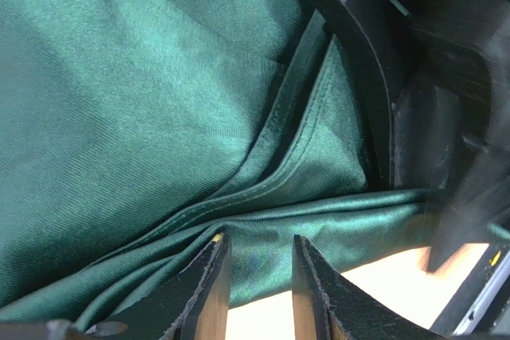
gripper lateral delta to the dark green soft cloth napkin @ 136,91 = Left: 41 mm
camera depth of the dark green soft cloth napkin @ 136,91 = 141 mm
